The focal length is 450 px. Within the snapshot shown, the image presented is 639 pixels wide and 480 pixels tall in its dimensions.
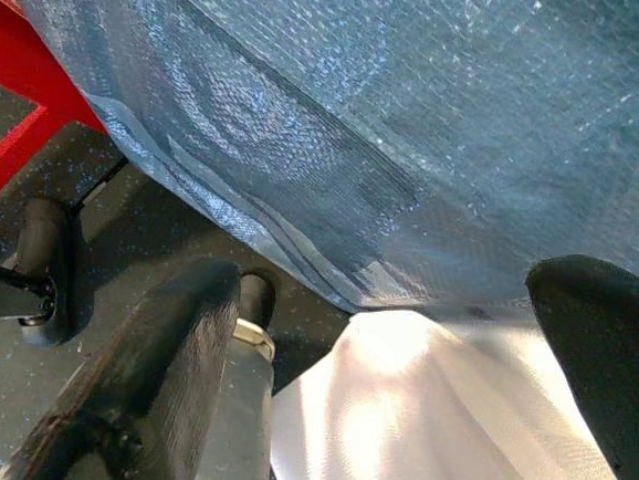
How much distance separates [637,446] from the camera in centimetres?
7.1

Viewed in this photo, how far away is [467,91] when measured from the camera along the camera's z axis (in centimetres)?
10.4

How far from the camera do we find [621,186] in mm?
104

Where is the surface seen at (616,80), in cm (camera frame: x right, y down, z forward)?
(5.8, -3.1, 8.7)

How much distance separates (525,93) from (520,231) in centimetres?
4.8

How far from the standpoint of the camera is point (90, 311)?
2.015ft

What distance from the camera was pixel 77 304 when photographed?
614 millimetres

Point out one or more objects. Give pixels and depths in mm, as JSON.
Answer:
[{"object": "caster wheel", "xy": [35, 269], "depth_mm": 577}, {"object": "blue tarp", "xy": [390, 135], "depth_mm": 128}]

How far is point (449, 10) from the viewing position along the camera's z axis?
0.09 m

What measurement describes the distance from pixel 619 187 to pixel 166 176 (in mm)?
302

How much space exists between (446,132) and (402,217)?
51mm

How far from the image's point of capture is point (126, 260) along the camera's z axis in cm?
61.3

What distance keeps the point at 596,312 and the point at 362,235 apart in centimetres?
12.4

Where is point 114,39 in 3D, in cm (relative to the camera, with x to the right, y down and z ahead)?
(-9.0, -8.8, 19.7)

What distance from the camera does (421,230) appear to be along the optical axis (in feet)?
0.54

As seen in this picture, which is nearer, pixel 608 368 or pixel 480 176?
pixel 608 368

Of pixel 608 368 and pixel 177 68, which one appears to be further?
pixel 177 68

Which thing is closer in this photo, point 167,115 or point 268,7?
point 268,7
